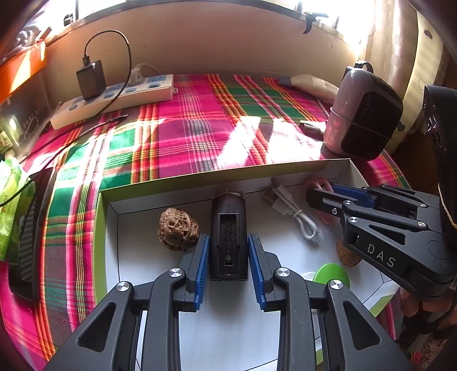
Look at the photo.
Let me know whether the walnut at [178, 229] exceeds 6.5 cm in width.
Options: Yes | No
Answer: No
